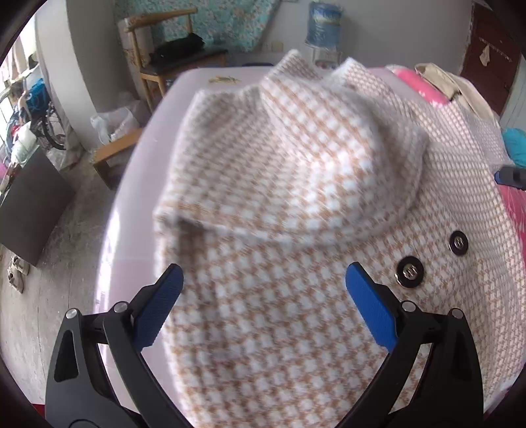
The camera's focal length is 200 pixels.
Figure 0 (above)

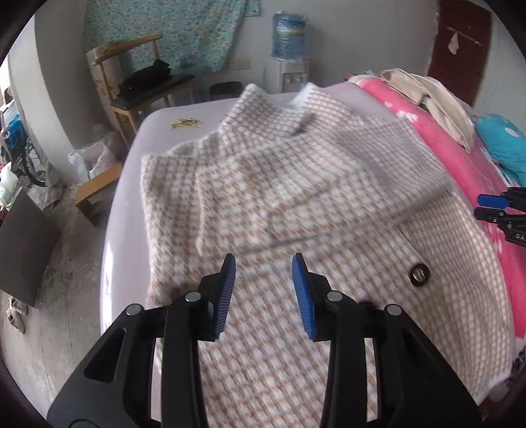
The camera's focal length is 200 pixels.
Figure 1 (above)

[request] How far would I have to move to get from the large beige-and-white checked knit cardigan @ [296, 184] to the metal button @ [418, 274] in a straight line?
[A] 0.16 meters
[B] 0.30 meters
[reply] A
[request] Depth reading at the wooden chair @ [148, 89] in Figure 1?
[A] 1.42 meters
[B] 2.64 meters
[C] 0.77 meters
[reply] C
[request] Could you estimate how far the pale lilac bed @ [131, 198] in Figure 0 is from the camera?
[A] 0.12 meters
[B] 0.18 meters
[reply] B
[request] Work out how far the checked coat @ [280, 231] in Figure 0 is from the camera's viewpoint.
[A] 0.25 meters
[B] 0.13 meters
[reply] B
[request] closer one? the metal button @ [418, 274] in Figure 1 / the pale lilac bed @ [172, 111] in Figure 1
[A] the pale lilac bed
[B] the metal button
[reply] B
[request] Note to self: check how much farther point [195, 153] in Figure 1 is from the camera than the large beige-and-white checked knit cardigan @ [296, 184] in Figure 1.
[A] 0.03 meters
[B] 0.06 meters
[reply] B
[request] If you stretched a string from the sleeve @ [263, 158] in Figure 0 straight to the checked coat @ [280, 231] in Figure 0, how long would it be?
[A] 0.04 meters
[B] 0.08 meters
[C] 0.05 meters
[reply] B
